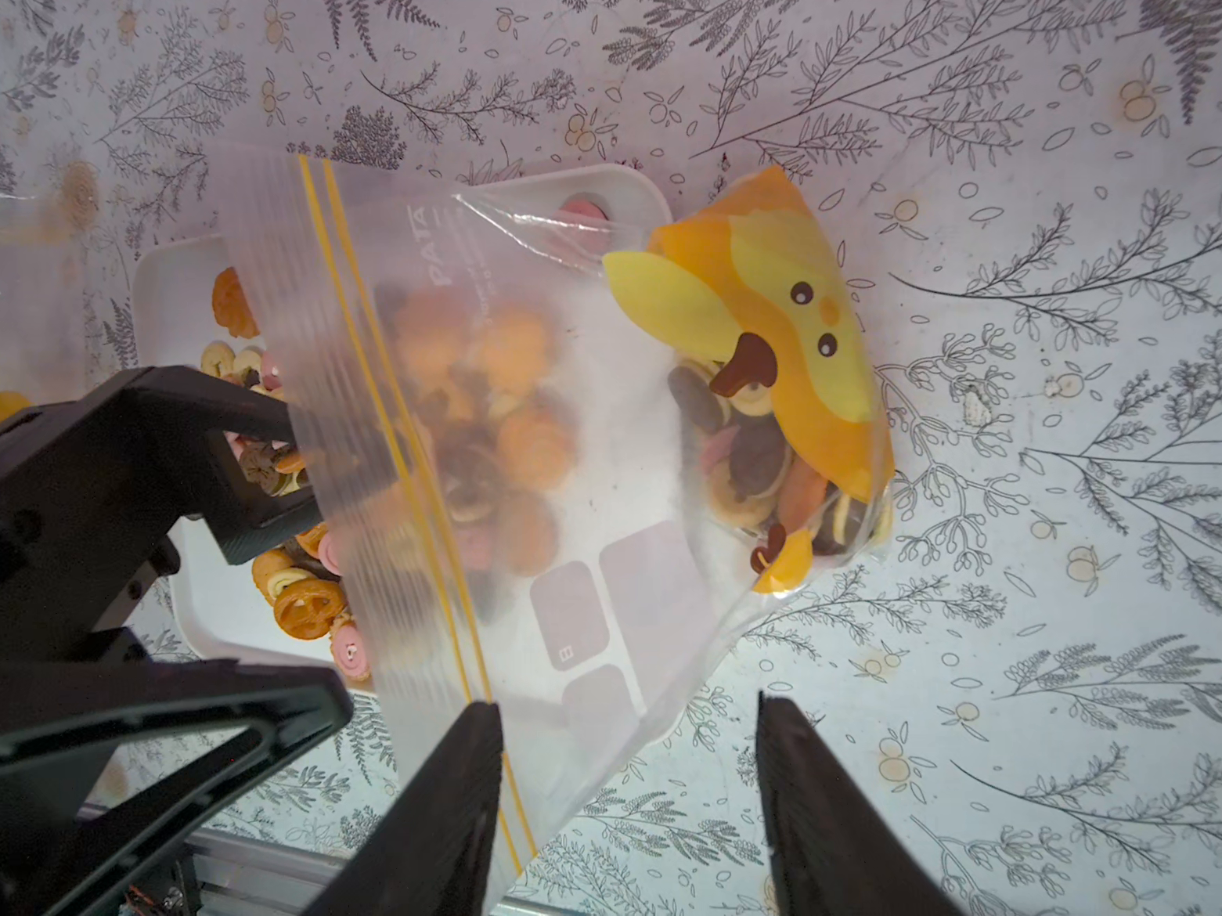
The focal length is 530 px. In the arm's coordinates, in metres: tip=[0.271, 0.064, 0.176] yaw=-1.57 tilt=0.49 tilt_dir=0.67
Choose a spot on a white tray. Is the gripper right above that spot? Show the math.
White tray: pixel (225, 620)
Going straight down, the gripper lands at: (739, 520)
Error right in the picture ≈ -0.367 m
Error up in the picture ≈ -0.101 m
Picture right, in the arm's axes = (cos(yaw), sin(yaw)) = (cos(-1.57), sin(-1.57)) = (0.001, -1.000)
Picture up, in the arm's axes = (-sin(yaw), cos(yaw)) = (1.000, 0.001)
Move = error right · picture right + error up · picture up = -0.367 · (0.001, -1.000) + (-0.101) · (1.000, 0.001) = (-0.101, 0.367) m
Target = tip + move = (0.271, 0.064) + (-0.101, 0.367) = (0.170, 0.431) m
Distance to move = √((-0.101)² + 0.367²) = 0.381 m
Lined up (within 0.02 m)? 0.381 ≥ 0.02, so no
